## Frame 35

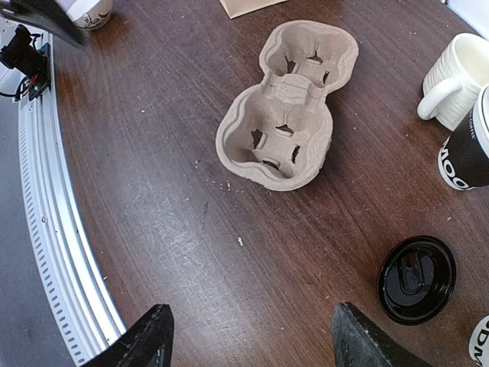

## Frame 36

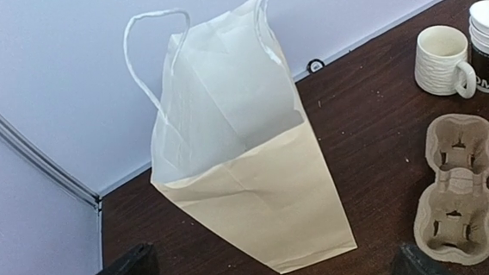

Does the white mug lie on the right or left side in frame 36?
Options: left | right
right
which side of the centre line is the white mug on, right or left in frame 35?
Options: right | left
right
